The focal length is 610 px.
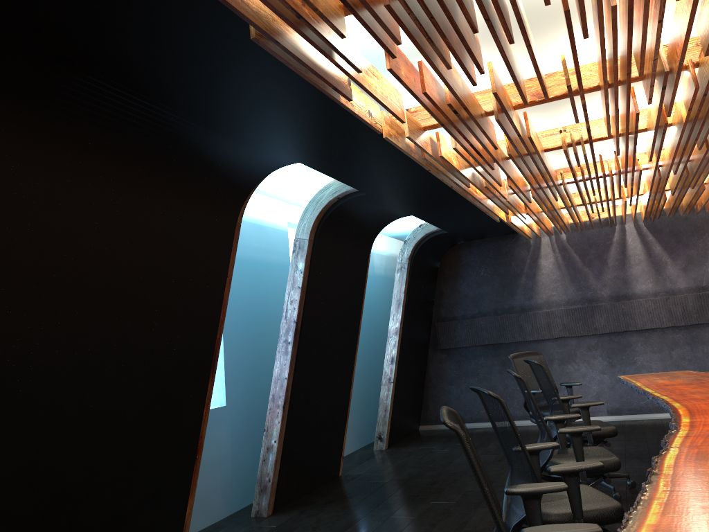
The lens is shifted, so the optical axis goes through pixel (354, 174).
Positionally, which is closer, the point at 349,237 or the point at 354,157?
the point at 354,157

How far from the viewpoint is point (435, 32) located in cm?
303

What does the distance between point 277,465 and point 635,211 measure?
5836mm

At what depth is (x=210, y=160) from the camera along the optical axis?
4507mm

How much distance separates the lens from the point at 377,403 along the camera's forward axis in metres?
10.2

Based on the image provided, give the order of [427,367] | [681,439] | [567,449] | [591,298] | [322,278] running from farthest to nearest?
1. [427,367]
2. [591,298]
3. [322,278]
4. [567,449]
5. [681,439]

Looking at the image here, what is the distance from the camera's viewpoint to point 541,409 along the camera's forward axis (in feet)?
23.3

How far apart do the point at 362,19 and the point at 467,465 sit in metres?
6.35

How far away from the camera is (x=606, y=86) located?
3.74m

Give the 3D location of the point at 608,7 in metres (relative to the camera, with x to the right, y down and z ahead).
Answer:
(1.24, -0.82, 2.96)

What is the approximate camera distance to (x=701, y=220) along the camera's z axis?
9360mm

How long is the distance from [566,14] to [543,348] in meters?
8.18

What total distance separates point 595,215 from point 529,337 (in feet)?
7.47

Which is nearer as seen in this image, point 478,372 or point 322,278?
point 322,278

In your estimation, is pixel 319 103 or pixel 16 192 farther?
pixel 319 103

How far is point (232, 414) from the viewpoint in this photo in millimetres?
6551

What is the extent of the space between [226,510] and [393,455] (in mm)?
2935

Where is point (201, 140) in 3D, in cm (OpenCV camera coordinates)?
(-107, -24, 423)

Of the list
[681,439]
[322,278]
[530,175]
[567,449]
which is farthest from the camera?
[322,278]

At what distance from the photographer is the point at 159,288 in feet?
14.3

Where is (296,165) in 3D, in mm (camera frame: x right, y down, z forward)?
(-658, -110, 6913)

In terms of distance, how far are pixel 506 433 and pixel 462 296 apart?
7204 mm

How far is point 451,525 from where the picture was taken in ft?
16.7
